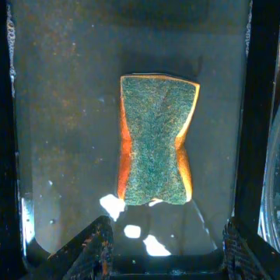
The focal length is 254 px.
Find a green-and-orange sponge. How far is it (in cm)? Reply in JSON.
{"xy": [156, 140], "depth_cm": 16.7}
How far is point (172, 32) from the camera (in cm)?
18.6
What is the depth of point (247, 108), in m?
0.20
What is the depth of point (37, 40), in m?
0.18
